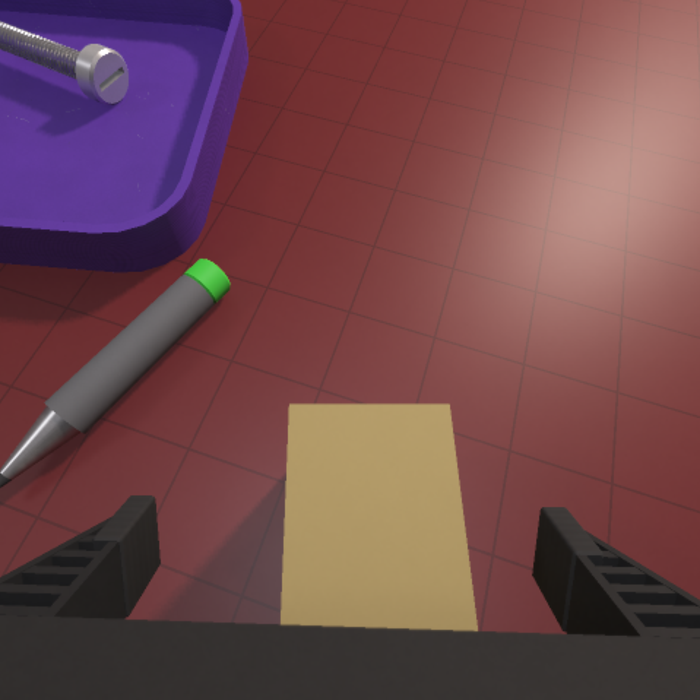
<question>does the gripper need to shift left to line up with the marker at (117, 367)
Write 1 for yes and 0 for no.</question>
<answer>1</answer>
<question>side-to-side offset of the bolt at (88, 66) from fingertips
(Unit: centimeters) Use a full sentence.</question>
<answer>Measured sideways from the fingers, the position of the bolt at (88, 66) is 11.2 centimeters to the left.</answer>
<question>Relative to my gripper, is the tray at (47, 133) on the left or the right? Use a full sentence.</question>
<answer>To center on the tray at (47, 133), the arm must translate left.</answer>
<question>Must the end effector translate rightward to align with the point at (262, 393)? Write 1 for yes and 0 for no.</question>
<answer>0</answer>
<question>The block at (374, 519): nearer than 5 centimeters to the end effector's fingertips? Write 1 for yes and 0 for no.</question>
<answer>1</answer>
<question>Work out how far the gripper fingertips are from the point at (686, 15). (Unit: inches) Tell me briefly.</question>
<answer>The point at (686, 15) sits 14.0 inches from the gripper's fingertips.</answer>
